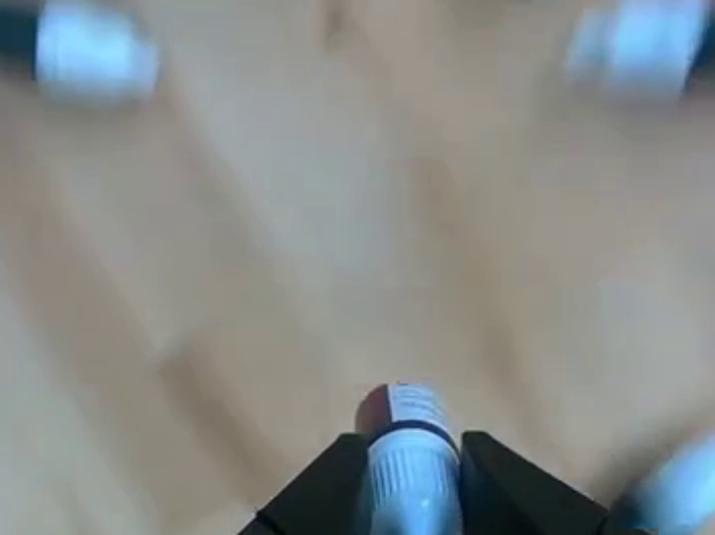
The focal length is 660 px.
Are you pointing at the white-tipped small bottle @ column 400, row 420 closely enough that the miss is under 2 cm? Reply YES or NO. YES
